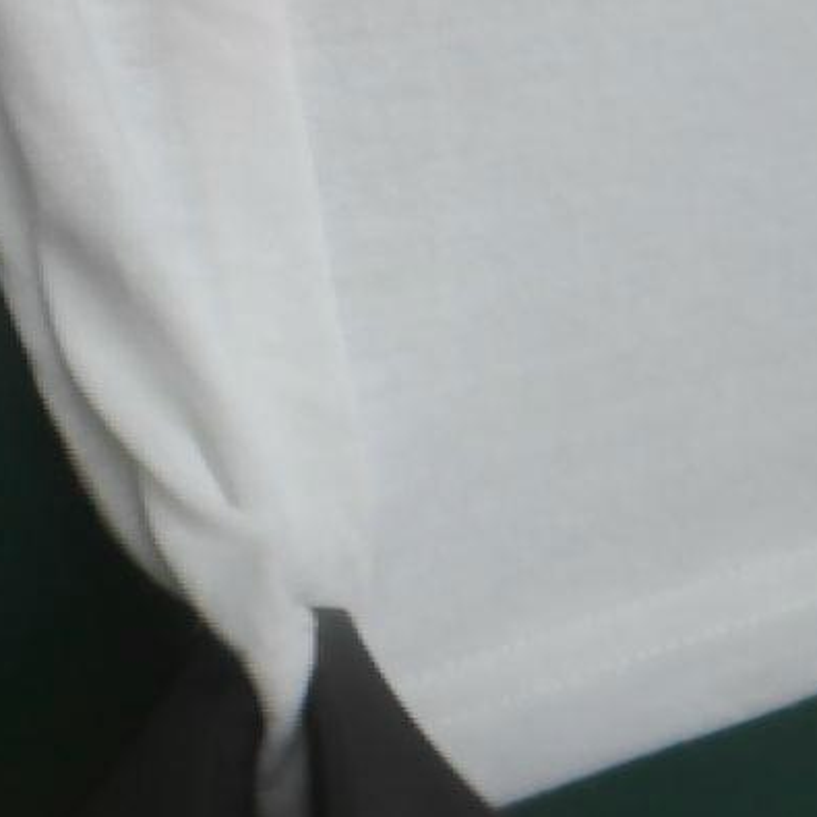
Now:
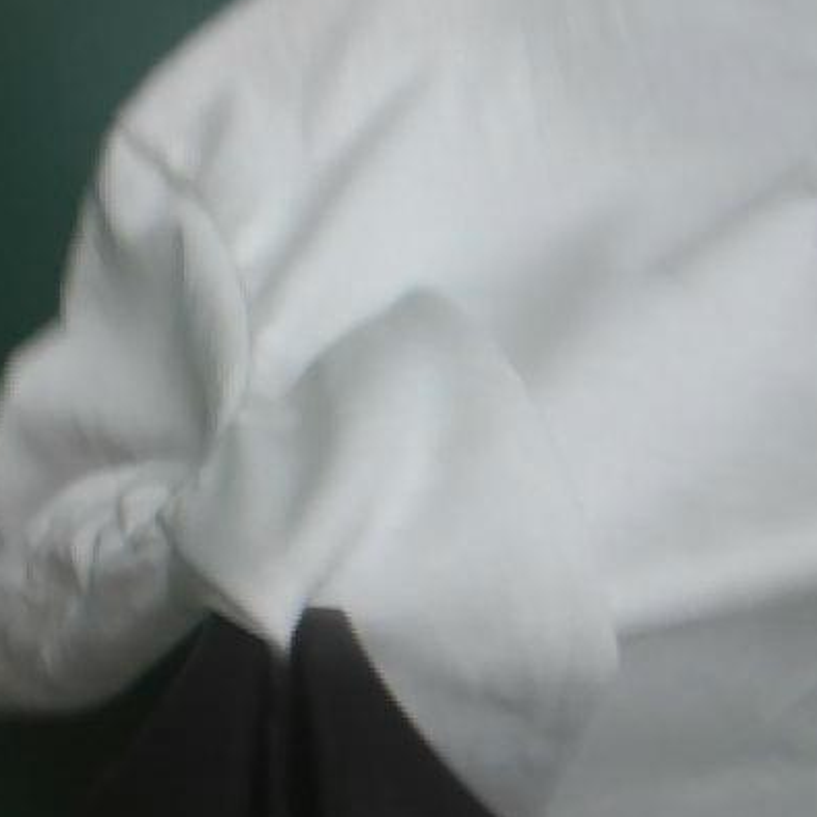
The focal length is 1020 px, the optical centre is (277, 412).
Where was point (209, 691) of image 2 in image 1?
on the gripper
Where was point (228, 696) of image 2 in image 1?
on the gripper
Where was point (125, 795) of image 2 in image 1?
on the gripper
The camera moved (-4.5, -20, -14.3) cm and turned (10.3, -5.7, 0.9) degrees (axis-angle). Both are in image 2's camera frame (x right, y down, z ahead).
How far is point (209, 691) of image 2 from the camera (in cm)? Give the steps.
In image 1: it moves with the camera, so can't triangulate
Estimated depth ≈ 9.4 cm
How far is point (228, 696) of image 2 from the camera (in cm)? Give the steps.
In image 1: it moves with the camera, so can't triangulate
Estimated depth ≈ 9.3 cm
